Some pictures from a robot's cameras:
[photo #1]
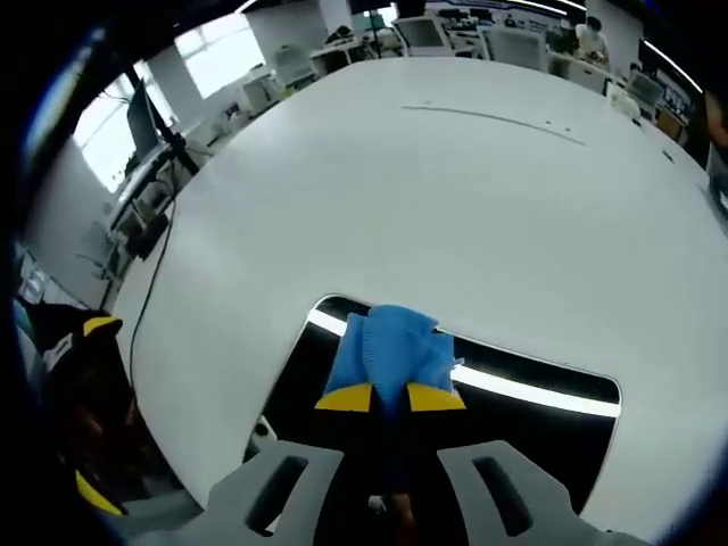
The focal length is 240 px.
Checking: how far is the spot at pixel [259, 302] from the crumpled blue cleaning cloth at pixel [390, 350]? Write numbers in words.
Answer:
Thirteen centimetres
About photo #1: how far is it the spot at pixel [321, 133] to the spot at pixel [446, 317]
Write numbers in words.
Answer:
Thirty-three centimetres
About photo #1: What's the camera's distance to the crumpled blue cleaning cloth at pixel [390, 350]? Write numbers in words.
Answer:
Eleven centimetres
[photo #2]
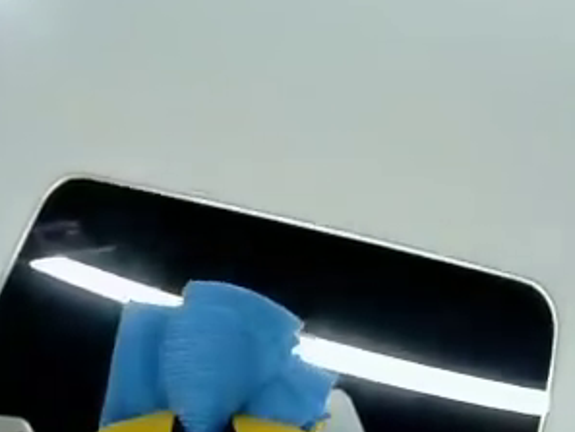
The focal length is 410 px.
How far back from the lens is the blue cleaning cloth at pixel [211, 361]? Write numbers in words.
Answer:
Eleven centimetres
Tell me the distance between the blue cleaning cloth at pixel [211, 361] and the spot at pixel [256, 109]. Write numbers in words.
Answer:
Twelve centimetres
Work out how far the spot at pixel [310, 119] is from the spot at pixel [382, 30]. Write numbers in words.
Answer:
Eight centimetres
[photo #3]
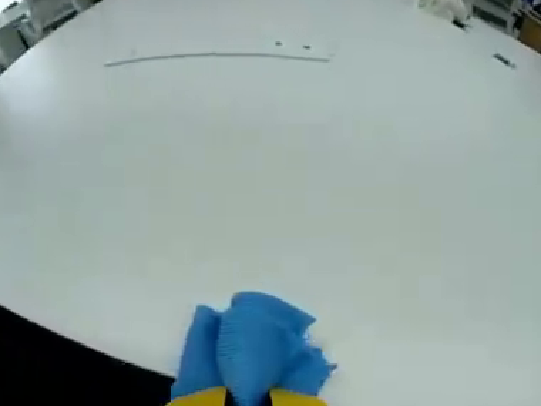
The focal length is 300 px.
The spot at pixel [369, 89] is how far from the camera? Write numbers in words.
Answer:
Twenty-seven centimetres
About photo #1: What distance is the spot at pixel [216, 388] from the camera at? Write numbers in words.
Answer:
Fifteen centimetres
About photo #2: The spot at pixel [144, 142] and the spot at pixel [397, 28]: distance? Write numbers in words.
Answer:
Sixteen centimetres
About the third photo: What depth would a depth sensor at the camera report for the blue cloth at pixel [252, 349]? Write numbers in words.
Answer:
Ten centimetres
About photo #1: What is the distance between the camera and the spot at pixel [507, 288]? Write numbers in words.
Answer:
Fifteen centimetres
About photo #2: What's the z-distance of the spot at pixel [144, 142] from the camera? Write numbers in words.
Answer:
Nineteen centimetres
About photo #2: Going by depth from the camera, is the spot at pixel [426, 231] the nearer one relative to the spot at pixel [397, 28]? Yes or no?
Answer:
Yes
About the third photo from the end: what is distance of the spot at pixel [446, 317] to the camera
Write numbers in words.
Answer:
Fifteen centimetres
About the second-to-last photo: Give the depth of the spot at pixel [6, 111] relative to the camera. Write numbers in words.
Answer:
Twenty-one centimetres
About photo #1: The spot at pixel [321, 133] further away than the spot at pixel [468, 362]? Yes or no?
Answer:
Yes
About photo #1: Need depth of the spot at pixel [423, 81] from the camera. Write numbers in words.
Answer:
Thirty-nine centimetres
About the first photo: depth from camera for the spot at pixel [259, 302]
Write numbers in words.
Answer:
Eighteen centimetres
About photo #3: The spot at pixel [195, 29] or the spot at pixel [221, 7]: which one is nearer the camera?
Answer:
The spot at pixel [195, 29]
